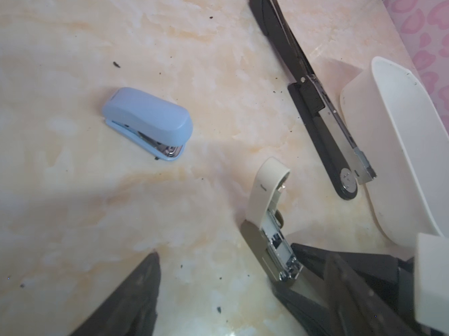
**Question:** The long black stapler located at [319, 115] stays put; to reach it, must the small beige stapler located at [263, 236] move farther from the camera or closer to it?
**Answer:** Farther.

**Question:** To put the small blue stapler located at [156, 123] where the long black stapler located at [319, 115] is, should it go right or left in the photo?
**Answer:** Right.

**Question:** left or right: which way does the small blue stapler located at [156, 123] go to reach the small beige stapler located at [263, 236]?
**Answer:** Right.

**Question:** Which way does the small blue stapler located at [156, 123] need to move relative to the camera to reach the long black stapler located at [319, 115], farther or closer?
**Answer:** Farther.

**Question:** Answer up or down. In the frame, which way is the long black stapler located at [319, 115] from the small beige stapler located at [263, 236]?
**Answer:** Up.

